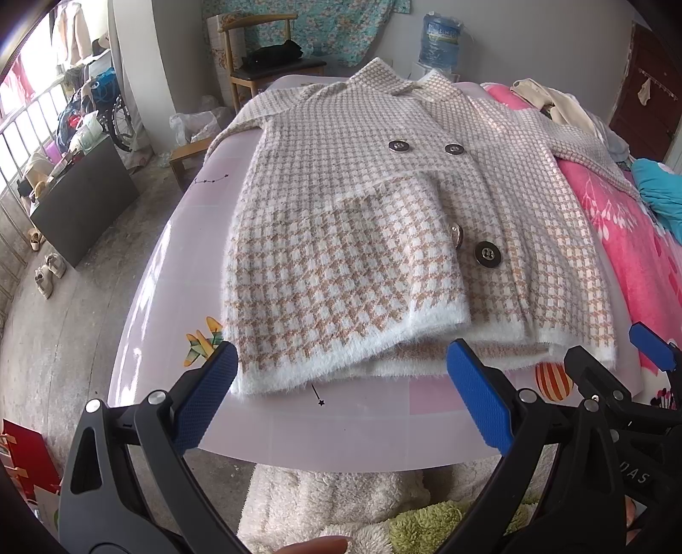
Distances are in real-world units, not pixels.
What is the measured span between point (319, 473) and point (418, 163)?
32.5cm

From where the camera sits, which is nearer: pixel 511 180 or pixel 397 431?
pixel 397 431

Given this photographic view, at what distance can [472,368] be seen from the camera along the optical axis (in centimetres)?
8.5

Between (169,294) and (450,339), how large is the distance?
0.25 m

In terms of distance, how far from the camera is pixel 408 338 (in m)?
0.16

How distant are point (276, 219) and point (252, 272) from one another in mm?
52

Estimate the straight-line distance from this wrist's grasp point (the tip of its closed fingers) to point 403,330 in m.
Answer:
0.05

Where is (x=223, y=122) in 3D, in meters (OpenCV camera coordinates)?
(-0.685, -0.862, 1.219)

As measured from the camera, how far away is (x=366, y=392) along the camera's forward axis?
171 mm

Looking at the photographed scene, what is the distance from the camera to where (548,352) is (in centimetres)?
16.7

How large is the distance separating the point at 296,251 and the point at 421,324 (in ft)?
0.36

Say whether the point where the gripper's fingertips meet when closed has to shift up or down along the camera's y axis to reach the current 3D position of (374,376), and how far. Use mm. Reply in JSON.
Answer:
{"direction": "down", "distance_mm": 40}

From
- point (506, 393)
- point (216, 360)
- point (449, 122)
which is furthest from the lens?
point (449, 122)

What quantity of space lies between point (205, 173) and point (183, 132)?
1.24 m

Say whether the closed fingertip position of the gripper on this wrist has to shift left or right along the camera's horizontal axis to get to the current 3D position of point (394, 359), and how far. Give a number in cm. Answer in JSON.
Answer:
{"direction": "right", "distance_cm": 3.6}

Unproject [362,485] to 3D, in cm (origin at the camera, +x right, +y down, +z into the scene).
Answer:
(1.4, 15.4, 14.3)

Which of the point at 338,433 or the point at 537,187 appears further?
the point at 537,187

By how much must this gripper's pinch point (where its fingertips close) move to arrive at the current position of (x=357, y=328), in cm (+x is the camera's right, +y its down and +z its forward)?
(1.0, 0.4, 4.6)

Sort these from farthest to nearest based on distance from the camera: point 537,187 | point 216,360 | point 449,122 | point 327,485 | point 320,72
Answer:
point 320,72 > point 449,122 > point 537,187 > point 327,485 > point 216,360

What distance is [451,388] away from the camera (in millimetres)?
169

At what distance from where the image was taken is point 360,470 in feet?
0.47

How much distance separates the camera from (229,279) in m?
0.19

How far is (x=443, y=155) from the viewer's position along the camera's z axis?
0.972 feet

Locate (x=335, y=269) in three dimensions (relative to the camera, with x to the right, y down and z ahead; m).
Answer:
(-0.005, -0.002, 0.197)

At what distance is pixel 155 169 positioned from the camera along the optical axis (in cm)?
116.0

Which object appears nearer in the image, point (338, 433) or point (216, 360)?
point (216, 360)

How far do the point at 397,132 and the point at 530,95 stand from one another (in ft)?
1.71
